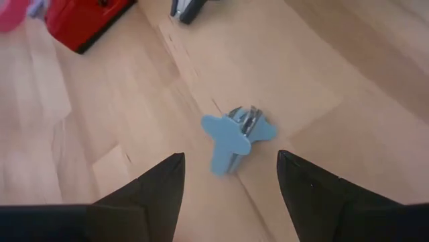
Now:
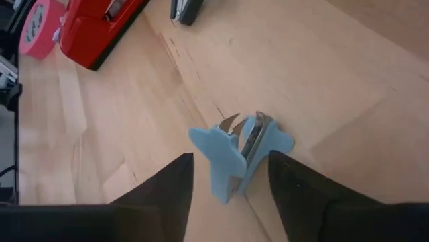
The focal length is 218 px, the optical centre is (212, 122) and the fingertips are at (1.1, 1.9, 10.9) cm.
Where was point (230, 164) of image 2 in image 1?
[236, 145]
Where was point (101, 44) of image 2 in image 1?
[92, 28]
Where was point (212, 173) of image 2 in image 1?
[214, 152]
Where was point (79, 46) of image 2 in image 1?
[69, 28]
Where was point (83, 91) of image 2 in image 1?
[65, 72]
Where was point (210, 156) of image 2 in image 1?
[216, 138]
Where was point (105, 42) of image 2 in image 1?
[97, 27]
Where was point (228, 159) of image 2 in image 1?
[235, 141]
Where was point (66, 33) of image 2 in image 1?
[56, 13]
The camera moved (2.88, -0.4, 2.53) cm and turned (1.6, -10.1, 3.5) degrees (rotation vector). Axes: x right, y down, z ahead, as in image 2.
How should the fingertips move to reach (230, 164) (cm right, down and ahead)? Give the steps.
In image 1: (236, 145)
Lens distortion: small
Corrected for the turn = (236, 145) rotated by (-1.6, 10.1, -3.5) degrees = (278, 149)
Shift in x = 278 - 230 = 48 px
Pixels from centre = 278 - 212 = 66 px
Depth = (focal length * move right - pixels from centre * move ahead) / shift = (218 * 2.88 - 66 * 2.53) / 48 = (627.84 - 166.98) / 48 = 460.86 / 48 = 9.6 cm
Right of the camera = (x - centre x) * depth / focal length = (230 - 212) * 9.6 / 218 = 0.8 cm
Down from the camera = (y - centre y) * depth / focal length = (164 - 122) * 9.6 / 218 = 1.8 cm
From the fingertips = (right, down, depth) - fingertips = (0.8, 1.8, 9.6) - (1.1, 1.9, 10.9) = (-0.3, -0.1, -1.3) cm
Is that point where the fingertips would close? yes
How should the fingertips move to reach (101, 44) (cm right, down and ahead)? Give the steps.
In image 1: (92, 28)
Lens distortion: small
Corrected for the turn = (92, 28) rotated by (-1.6, 10.1, -3.5) degrees = (134, 48)
Shift in x = 134 - 101 = 33 px
Pixels from centre = 134 - 212 = -78 px
Depth = (focal length * move right - pixels from centre * move ahead) / shift = (218 * 2.88 - (-78) * 2.53) / 33 = (627.84 - (-197.34)) / 33 = 825.18 / 33 = 25.0 cm
Right of the camera ≈ -12.9 cm
Down from the camera ≈ -9.0 cm
From the fingertips = (right, down, depth) - fingertips = (-12.9, -9.0, 25.0) - (1.1, 1.9, 10.9) = (-14.0, -10.9, 14.1) cm
Is that point where the fingertips would close? no
